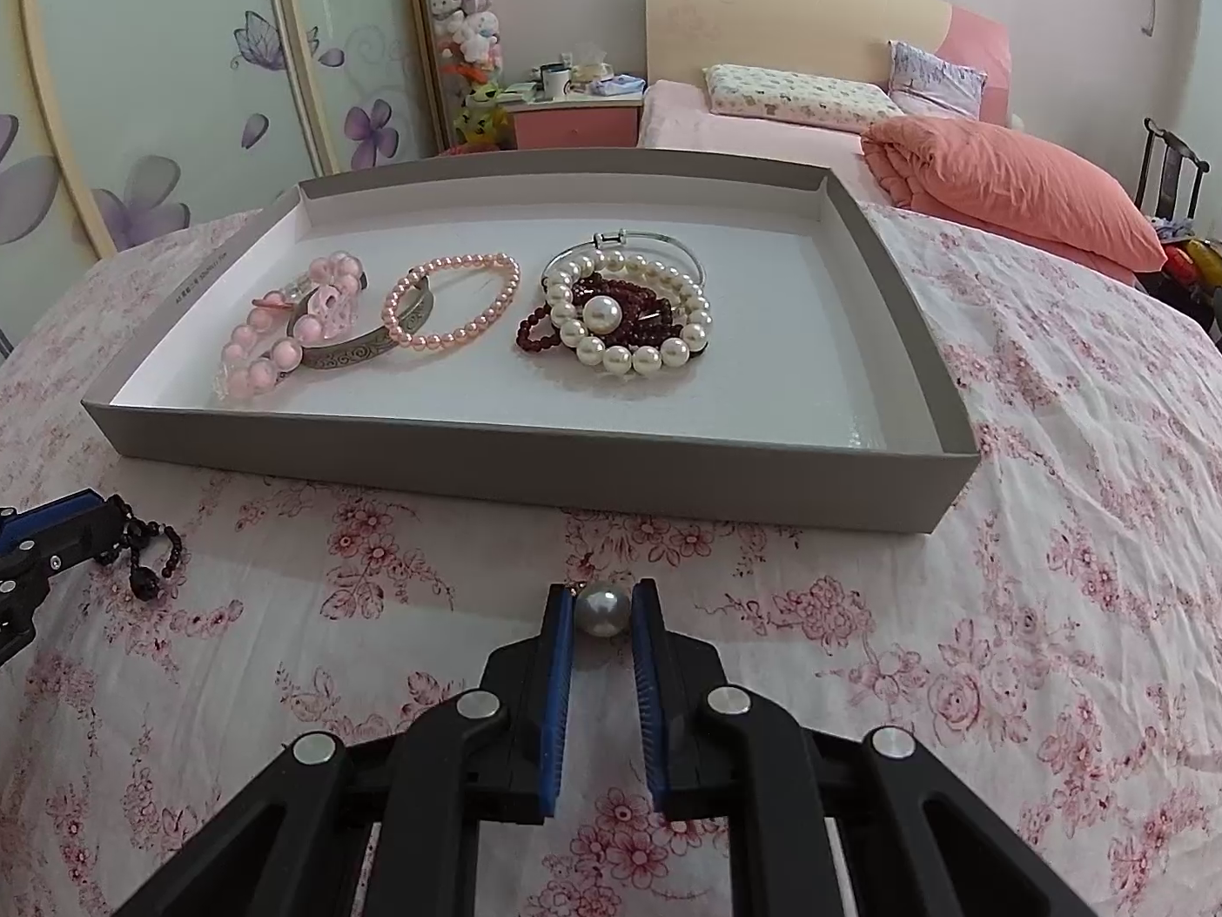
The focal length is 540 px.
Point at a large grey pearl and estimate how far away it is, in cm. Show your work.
Pixel: (600, 609)
Endpoints: (602, 583), (602, 637)
Size in the image = 637 - 583 = 54 px
Actual size: about 1.2 cm
Distance = focal length * actual size / size in the image = 540 * 1.2 / 54 = 12.0 cm
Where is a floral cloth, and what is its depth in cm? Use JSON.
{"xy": [1026, 624], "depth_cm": 11.4}
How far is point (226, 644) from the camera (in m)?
0.122
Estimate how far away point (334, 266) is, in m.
0.215
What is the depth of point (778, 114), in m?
1.326
